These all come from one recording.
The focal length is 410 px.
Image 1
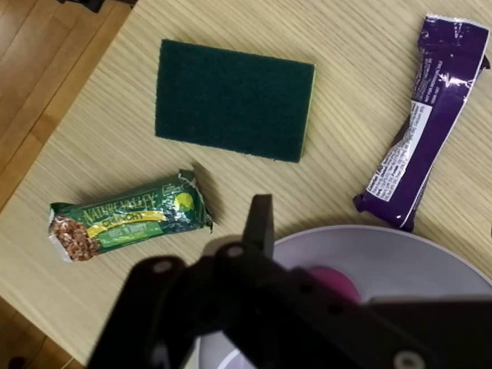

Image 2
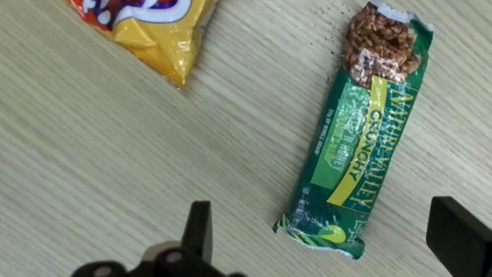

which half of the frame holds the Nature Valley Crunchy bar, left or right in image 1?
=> left
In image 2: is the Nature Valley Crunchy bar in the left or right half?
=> right
